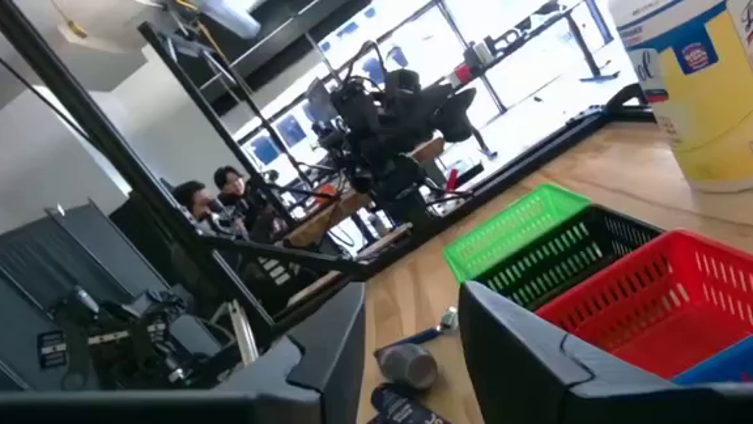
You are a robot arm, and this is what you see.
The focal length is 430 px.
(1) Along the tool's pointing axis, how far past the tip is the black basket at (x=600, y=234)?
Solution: 28.7 centimeters.
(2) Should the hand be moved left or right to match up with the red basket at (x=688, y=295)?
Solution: Right.
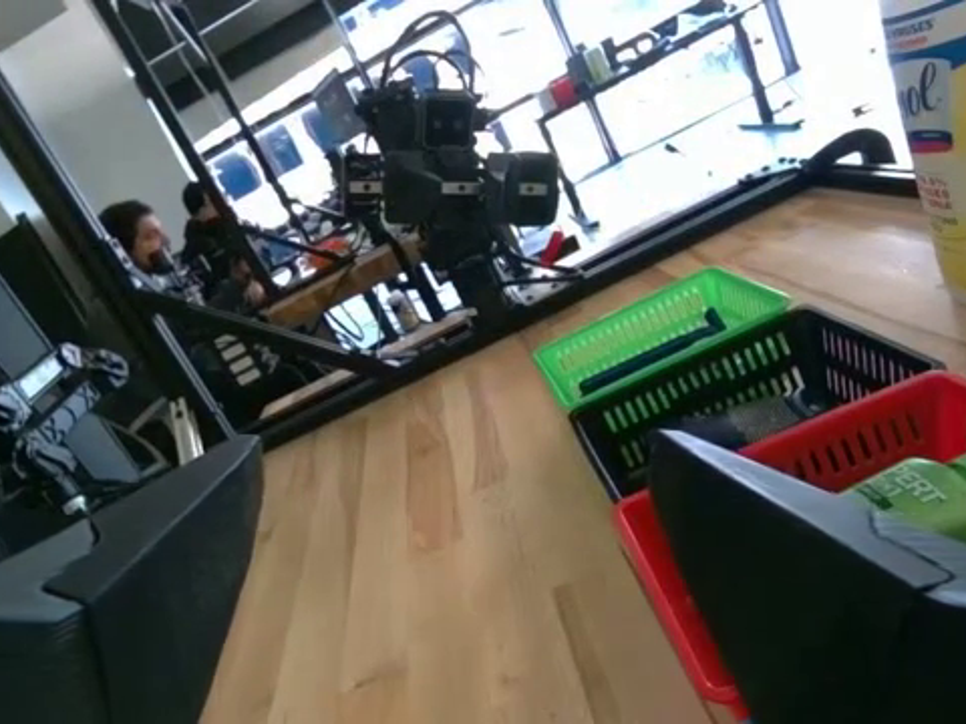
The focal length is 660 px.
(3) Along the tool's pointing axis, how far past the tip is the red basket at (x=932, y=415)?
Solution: 15.5 centimeters.
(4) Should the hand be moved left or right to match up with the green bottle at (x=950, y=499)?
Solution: Right.
